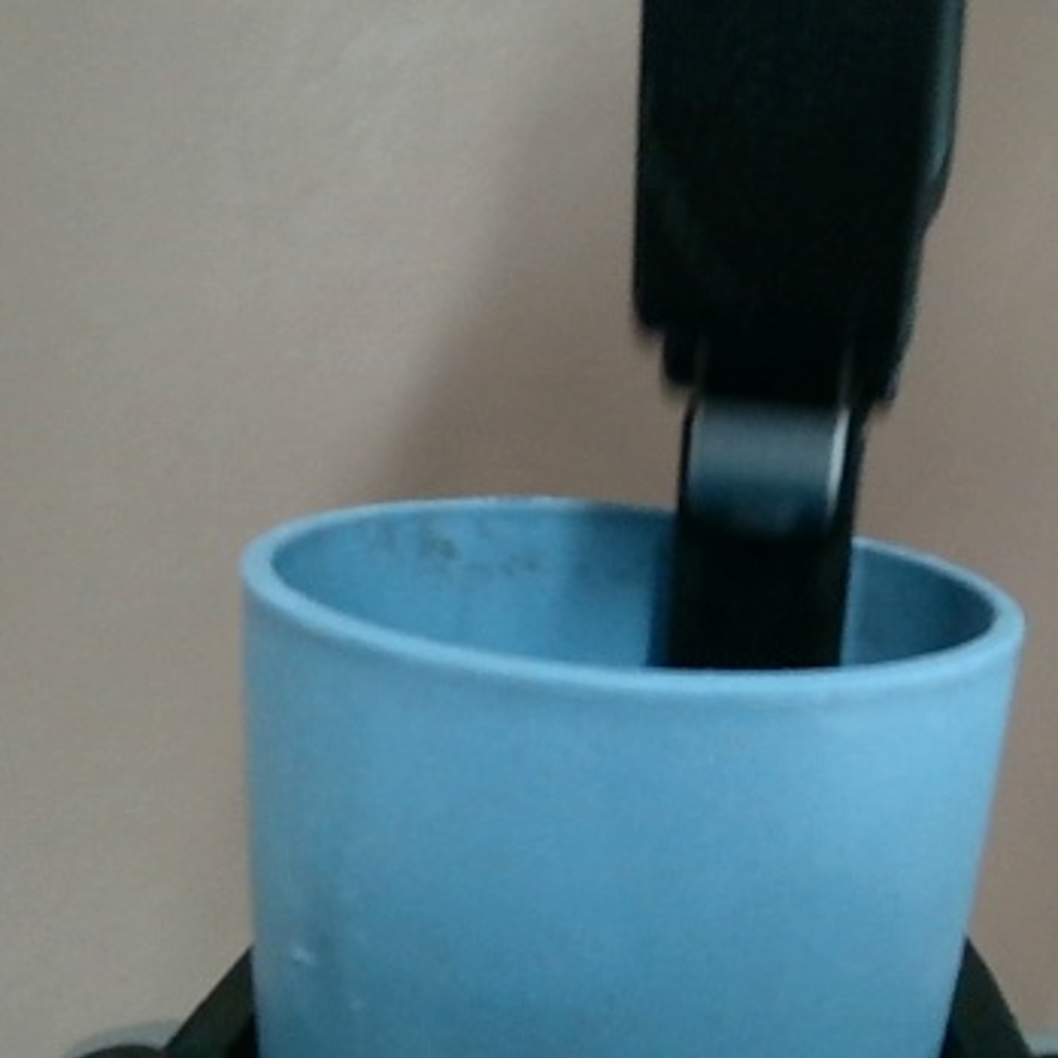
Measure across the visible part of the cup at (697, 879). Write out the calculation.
Physical size ≈ 6.8 cm
Edge pixels: (253, 879), (974, 879)
Size in pixels = 974 - 253 = 721 px
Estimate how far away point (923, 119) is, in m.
0.12
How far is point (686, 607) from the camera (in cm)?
14.3
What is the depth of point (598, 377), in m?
0.51
